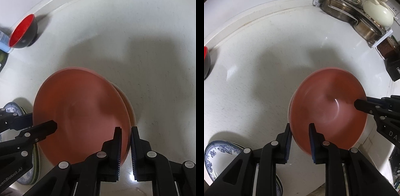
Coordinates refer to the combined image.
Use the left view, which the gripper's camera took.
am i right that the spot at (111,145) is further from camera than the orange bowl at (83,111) no
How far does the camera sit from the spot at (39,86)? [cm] approximately 27.4 centimeters
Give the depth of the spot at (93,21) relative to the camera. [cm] approximately 25.8 centimeters
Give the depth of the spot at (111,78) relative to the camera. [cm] approximately 21.0 centimeters
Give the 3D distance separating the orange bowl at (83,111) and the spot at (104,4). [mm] approximately 281 millimeters
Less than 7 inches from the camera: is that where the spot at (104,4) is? no
